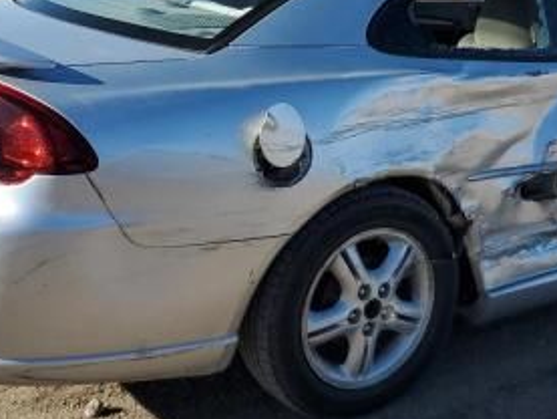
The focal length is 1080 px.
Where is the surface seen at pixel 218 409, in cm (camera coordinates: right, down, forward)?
(-18, 62, 344)

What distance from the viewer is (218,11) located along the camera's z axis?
129 inches

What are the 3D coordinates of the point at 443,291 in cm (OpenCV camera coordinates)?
(52, 26, 339)

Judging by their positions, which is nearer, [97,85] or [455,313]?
[97,85]

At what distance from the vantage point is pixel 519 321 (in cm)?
405

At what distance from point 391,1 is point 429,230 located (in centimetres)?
71

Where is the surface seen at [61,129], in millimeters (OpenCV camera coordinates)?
(-530, -196, 2690)

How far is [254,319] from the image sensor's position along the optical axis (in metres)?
3.08

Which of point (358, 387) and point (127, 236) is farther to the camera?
point (358, 387)

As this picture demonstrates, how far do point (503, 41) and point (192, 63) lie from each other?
4.14 feet

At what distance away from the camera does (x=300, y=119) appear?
295 cm

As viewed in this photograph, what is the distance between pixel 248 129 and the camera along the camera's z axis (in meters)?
2.88

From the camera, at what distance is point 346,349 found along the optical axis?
3355 millimetres

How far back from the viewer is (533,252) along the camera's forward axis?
11.7ft

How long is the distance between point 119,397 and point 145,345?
2.26ft

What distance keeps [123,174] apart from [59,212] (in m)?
0.18

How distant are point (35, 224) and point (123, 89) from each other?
420mm

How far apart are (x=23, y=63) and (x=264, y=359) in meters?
1.05

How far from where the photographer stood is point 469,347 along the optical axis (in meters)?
3.84

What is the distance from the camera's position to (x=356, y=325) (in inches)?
128

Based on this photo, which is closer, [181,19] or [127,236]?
[127,236]
